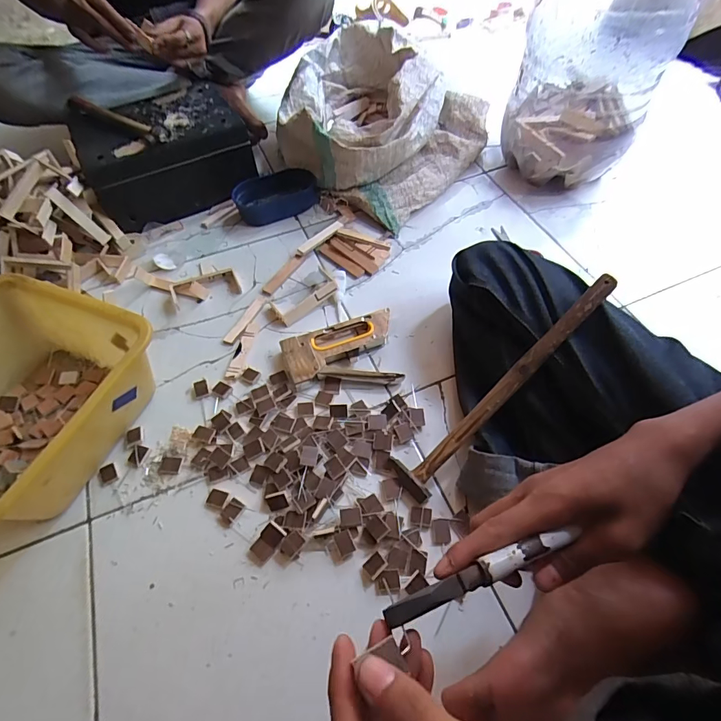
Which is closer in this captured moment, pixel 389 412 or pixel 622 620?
pixel 622 620

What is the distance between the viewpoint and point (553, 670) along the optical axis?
364mm

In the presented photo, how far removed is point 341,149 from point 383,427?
1.563 feet

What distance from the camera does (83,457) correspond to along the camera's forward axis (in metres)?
0.518

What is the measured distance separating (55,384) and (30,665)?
1.090 feet

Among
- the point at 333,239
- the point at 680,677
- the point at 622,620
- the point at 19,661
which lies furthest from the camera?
the point at 333,239

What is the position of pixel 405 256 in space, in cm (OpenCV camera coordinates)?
(8.0, -18.4, 73.6)

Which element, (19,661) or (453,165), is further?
(453,165)

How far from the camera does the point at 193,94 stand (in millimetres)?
802

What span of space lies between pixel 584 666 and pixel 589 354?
0.290m

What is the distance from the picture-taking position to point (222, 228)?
0.777 metres

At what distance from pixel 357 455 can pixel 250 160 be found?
22.88 inches

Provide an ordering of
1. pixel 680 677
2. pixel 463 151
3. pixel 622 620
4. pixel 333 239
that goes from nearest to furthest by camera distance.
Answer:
pixel 680 677
pixel 622 620
pixel 333 239
pixel 463 151

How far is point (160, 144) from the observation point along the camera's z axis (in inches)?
27.41

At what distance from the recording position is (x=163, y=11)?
90.1cm

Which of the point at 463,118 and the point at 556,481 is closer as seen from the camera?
the point at 556,481

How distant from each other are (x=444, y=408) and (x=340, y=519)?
200 mm

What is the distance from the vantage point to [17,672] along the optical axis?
0.419 metres

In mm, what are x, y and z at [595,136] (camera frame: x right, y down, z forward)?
(407, -388, 714)

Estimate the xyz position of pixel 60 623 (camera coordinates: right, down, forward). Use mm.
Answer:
(-309, 272, 442)

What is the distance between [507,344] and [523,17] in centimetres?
155.0

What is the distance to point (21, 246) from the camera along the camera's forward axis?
655 mm

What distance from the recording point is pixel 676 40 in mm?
599
